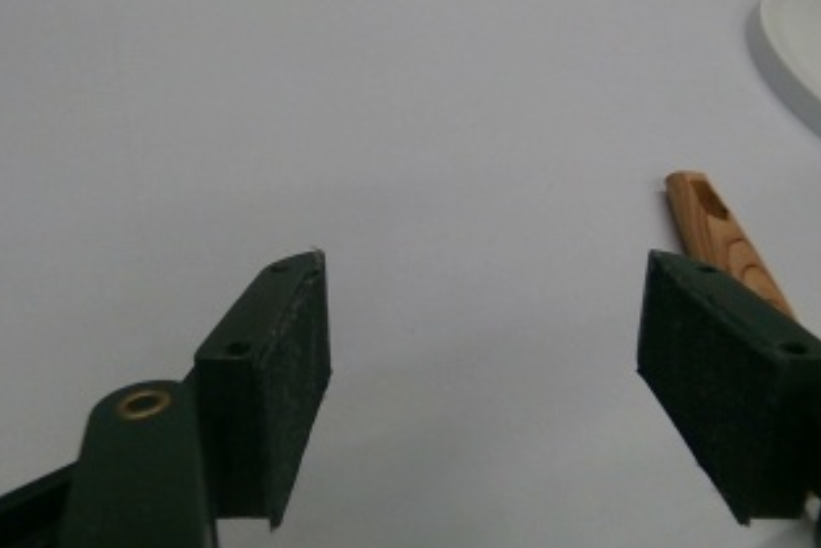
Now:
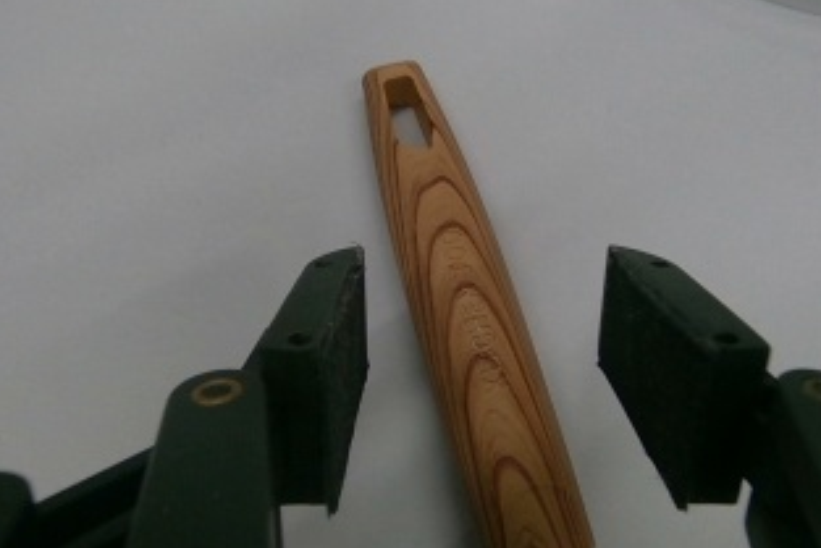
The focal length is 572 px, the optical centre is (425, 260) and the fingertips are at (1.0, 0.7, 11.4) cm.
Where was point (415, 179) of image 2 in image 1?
[723, 235]
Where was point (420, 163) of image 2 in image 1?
[724, 228]
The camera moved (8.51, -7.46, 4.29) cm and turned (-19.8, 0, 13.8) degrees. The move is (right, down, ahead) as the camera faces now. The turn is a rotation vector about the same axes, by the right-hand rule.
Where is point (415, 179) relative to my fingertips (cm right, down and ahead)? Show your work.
Same point in image 1: (723, 235)
Lens distortion: small
With the camera's turn undone = (723, 235) rotated by (19.8, 0, -13.8) degrees = (712, -54)
Shift in x = 712 - 415 = 297 px
Pixels from centre = 712 - 425 = 287 px
Depth = (focal length · move right - pixels from centre · move ahead) / shift = (572 · 8.51 - 287 · 4.29) / 297 = (4867.72 - 1231.23) / 297 = 3636.49 / 297 = 12.2 cm
Right of the camera = (x - centre x) · depth / focal length = (415 - 425) · 12.2 / 572 = -0.2 cm
Down from the camera = (y - centre y) · depth / focal length = (179 - 260) · 12.2 / 572 = -1.7 cm
Offset = (right, down, depth) - fingertips = (-0.2, -1.7, 12.2) - (1.0, 0.7, 11.4) = (-1.2, -2.4, 0.8) cm
Between the fingers? no
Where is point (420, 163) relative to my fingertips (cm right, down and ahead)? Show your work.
Same point in image 1: (724, 228)
Lens distortion: small
With the camera's turn undone = (724, 228) rotated by (19.8, 0, -13.8) degrees = (713, -63)
Shift in x = 713 - 420 = 293 px
Pixels from centre = 713 - 425 = 288 px
Depth = (focal length · move right - pixels from centre · move ahead) / shift = (572 · 8.51 - 288 · 4.29) / 293 = (4867.72 - 1235.52) / 293 = 3632.2 / 293 = 12.4 cm
Right of the camera = (x - centre x) · depth / focal length = (420 - 425) · 12.4 / 572 = -0.1 cm
Down from the camera = (y - centre y) · depth / focal length = (163 - 260) · 12.4 / 572 = -2.1 cm
Offset = (right, down, depth) - fingertips = (-0.1, -2.1, 12.4) - (1.0, 0.7, 11.4) = (-1.1, -2.8, 1.0) cm
Between the fingers? no
